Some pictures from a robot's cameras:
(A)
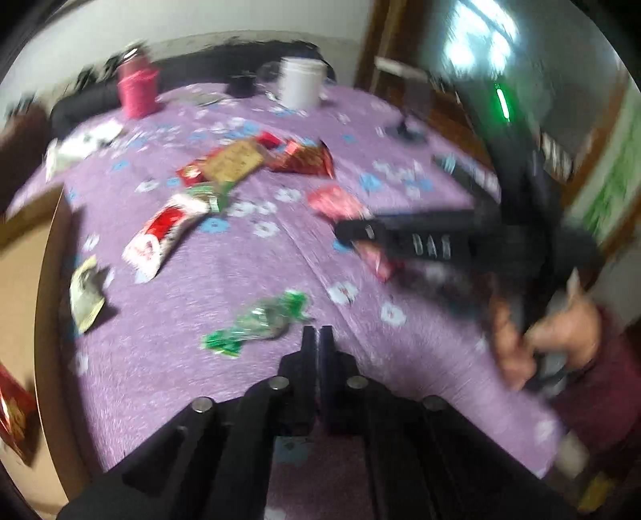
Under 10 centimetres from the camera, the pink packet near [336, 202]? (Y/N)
N
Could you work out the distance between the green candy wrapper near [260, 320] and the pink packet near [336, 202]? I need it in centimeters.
Straight line: 11.5 centimetres.
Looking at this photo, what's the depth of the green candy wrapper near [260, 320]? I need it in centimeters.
It's 14.0 centimetres away.
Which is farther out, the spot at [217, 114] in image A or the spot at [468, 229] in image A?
Looks like the spot at [217, 114] in image A.
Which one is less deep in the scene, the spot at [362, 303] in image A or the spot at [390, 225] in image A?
The spot at [390, 225] in image A, by the look of it.
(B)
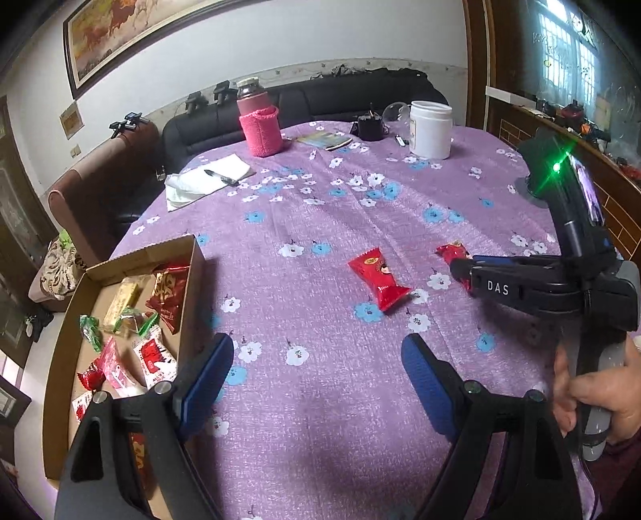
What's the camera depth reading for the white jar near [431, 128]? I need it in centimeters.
35.5 centimetres from the camera.
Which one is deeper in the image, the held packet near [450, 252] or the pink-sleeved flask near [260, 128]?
The pink-sleeved flask is deeper.
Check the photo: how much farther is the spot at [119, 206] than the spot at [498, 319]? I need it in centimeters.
Just about 86.0 centimetres.
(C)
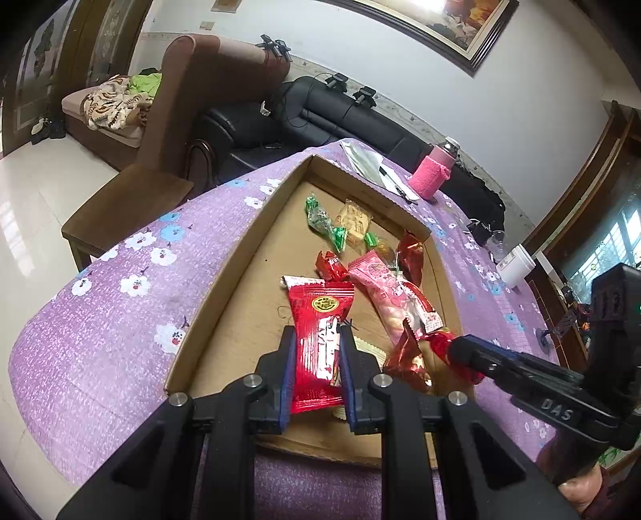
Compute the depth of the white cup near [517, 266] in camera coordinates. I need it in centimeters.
Around 50.1 centimetres.
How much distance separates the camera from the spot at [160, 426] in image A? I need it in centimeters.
Approximately 9.4 centimetres.
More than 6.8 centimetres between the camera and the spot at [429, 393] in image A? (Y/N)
Y
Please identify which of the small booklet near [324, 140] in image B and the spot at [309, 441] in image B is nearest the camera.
Closer: the spot at [309, 441] in image B
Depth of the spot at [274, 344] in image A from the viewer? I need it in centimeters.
Its depth is about 13.9 centimetres.
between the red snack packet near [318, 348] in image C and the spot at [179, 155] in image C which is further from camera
Farther: the spot at [179, 155] in image C
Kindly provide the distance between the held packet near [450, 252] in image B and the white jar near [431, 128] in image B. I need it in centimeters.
27.4 centimetres or so.
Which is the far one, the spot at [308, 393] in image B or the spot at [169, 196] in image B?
The spot at [169, 196] in image B.
